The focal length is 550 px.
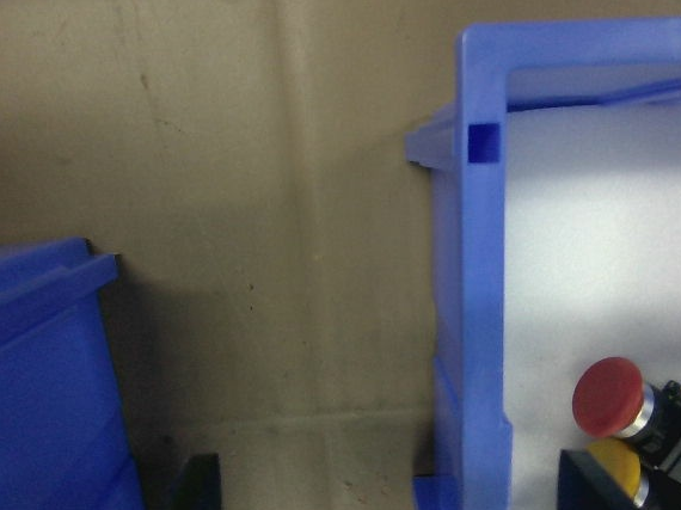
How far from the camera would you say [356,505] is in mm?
307

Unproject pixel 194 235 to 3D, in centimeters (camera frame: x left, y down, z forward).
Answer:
(7.3, -1.0, 27.9)

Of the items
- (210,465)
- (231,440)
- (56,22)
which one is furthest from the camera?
(231,440)

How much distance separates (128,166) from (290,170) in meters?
0.079

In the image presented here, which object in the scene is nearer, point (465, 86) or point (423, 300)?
point (465, 86)

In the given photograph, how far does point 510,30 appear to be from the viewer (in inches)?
5.20

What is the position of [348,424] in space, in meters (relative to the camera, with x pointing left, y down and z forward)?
(-0.004, 0.092, 0.297)

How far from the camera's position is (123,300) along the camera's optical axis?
0.937ft

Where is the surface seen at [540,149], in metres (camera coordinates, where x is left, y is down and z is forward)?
(-0.092, -0.048, 0.253)

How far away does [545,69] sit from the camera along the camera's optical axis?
5.45 inches

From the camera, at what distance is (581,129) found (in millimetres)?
252

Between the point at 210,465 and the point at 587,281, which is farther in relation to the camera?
the point at 587,281

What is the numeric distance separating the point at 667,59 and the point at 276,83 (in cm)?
17.4

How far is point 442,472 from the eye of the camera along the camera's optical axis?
11.70 inches

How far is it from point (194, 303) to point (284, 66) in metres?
0.127

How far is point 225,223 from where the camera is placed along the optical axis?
10.92 inches

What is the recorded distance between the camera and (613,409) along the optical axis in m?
0.242

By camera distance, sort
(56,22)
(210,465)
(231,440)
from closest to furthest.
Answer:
(210,465) → (56,22) → (231,440)

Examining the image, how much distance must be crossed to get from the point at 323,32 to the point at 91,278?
15.7 centimetres

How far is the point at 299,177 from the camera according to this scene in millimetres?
273

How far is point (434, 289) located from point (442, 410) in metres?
0.065
